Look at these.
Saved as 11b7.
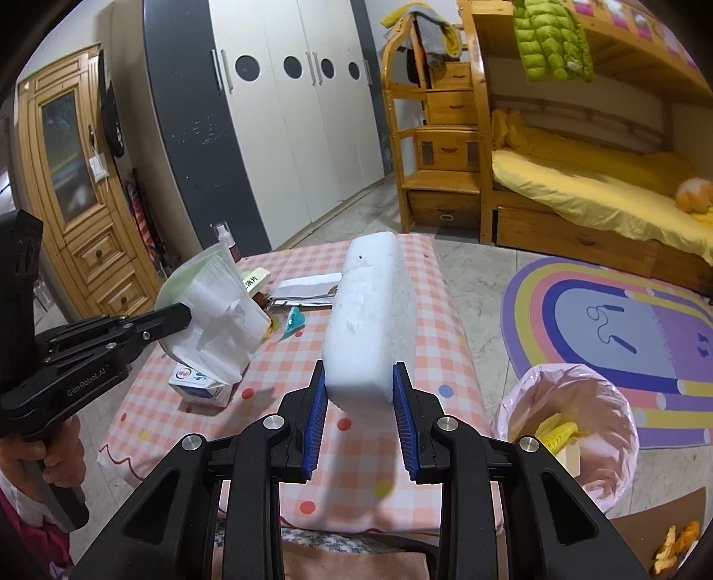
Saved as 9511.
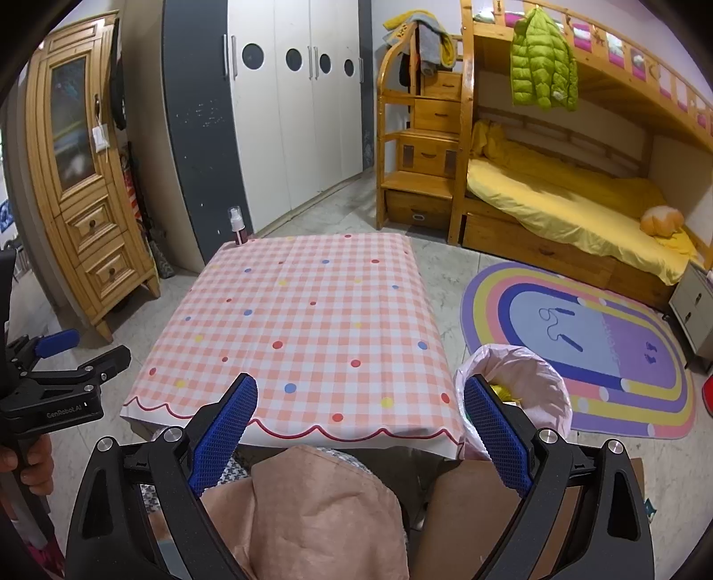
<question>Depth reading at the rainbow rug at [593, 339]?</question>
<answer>Maybe 34.0 inches.</answer>
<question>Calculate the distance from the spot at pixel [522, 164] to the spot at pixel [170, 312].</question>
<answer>My estimate is 99.8 inches.</answer>
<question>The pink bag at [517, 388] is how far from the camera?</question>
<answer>About 22.0 inches.</answer>
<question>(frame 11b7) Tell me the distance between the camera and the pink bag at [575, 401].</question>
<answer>I'd say 14.4 inches.</answer>
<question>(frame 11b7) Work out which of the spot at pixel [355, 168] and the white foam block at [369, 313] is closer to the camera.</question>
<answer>The white foam block at [369, 313] is nearer the lens.</answer>
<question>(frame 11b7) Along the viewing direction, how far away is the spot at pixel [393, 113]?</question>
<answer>Roughly 42.6 inches.</answer>
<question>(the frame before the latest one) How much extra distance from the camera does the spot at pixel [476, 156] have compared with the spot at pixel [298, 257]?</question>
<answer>31.0 inches farther.</answer>
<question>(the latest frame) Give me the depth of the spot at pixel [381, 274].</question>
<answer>Close to 19.7 inches.</answer>
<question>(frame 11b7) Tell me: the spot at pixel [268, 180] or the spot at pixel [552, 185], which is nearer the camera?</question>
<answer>I'd say the spot at pixel [552, 185].</answer>
